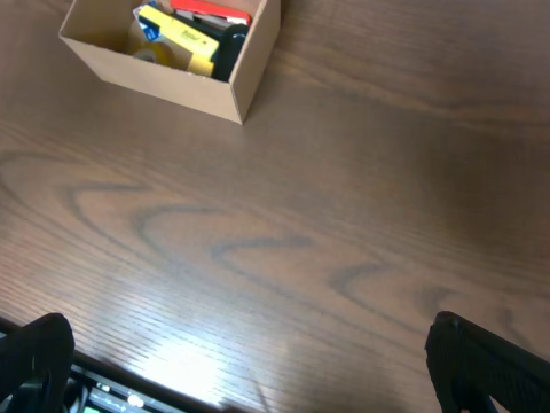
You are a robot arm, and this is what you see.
Prompt: Looking at this image, would you say the gripper sits to the right of the box at <101, 32>? Return JSON.
Response: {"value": true}

Prompt: State which side of the image the yellow highlighter at <177, 32> should be moved toward to align with the gripper. Return JSON.
Response: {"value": "right"}

